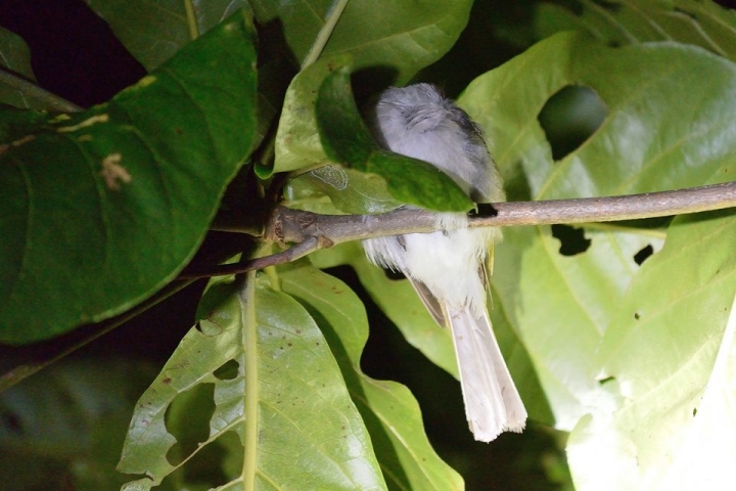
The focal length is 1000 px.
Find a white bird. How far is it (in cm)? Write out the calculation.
Location: (452, 247)
Endpoints: (418, 84), (495, 437)
Size in the image = sqrt((495 - 418)^2 + (437 - 84)^2) = 361 px
Actual size ≈ 13.0 cm
Depth = focal length * actual size / size in the image = 1000 * 13.0 / 361 = 36.0 cm
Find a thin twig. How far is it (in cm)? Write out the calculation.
Location: (258, 262)
Endpoints: (178, 278), (327, 243)
Size in the image = sqrt((327 - 178)^2 + (278 - 243)^2) = 153 px
Actual size ≈ 4.4 cm
Depth = focal length * actual size / size in the image = 1000 * 4.4 / 153 = 28.8 cm
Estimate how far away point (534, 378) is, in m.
0.367
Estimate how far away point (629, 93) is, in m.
0.342
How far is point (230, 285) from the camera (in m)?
0.324
